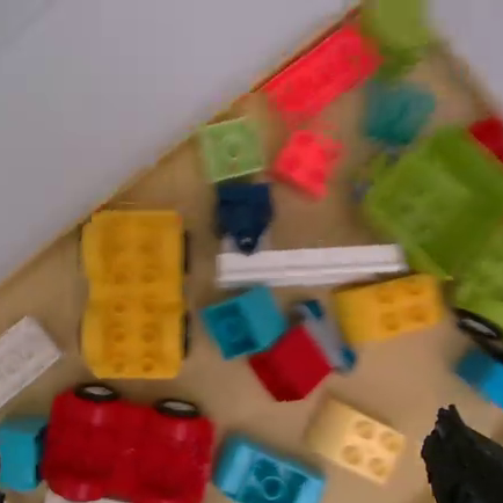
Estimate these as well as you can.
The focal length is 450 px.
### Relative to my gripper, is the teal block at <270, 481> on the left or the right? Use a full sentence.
To line up with the teal block at <270, 481>, the gripper must shift right.

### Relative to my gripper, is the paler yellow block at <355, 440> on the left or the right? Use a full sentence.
To line up with the paler yellow block at <355, 440>, the gripper must shift right.

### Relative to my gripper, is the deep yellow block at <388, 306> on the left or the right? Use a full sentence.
To line up with the deep yellow block at <388, 306>, the gripper must shift right.

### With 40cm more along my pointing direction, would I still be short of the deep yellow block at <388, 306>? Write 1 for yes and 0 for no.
0

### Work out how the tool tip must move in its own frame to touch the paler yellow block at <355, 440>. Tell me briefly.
Move the gripper 8.9cm to the right, 12.8cm down and 12.7cm forward.

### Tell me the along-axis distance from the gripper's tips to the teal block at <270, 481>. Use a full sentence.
The along-axis distance from the fingertips to the teal block at <270, 481> works out to 11.6cm.

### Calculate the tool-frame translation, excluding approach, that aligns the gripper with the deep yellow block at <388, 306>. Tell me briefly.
The gripper should go 10.9cm to the right and 5.8cm down.

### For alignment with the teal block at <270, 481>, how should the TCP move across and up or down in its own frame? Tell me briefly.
Go 3.9cm to the right and 14.8cm down.

